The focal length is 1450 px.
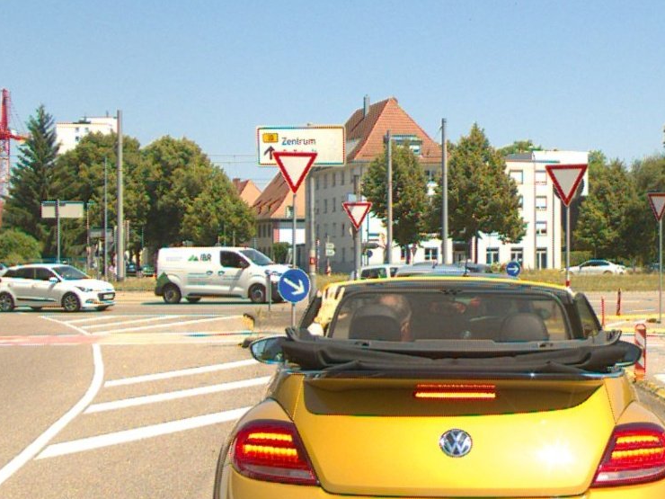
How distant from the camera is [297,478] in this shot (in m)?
5.22

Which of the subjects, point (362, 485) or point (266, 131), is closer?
point (362, 485)

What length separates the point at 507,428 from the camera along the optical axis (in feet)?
16.2

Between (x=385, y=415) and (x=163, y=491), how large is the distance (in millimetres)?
5102

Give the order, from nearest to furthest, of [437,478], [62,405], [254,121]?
1. [437,478]
2. [62,405]
3. [254,121]

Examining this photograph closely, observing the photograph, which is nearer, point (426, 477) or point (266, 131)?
point (426, 477)

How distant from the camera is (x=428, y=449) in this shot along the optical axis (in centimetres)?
494

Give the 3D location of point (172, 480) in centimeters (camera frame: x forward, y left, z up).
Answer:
(1040, 113, -156)

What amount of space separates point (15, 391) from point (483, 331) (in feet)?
45.1

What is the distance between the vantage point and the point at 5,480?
10769mm

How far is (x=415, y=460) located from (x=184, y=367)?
1736cm

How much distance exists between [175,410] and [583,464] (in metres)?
10.9

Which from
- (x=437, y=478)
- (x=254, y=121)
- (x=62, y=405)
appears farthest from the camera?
(x=254, y=121)

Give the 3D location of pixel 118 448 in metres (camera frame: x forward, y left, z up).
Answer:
(12.58, 1.81, -1.61)

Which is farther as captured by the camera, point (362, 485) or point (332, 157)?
point (332, 157)

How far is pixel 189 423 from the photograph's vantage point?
14.1 metres

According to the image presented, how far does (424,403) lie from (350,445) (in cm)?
31

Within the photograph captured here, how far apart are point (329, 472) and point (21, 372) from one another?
1833 centimetres

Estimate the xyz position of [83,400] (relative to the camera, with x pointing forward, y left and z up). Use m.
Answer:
(17.29, 2.89, -1.68)

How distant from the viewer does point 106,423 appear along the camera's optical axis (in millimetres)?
14540

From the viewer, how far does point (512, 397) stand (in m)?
5.13

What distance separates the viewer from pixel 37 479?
35.3 feet

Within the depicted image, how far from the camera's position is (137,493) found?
9952 millimetres
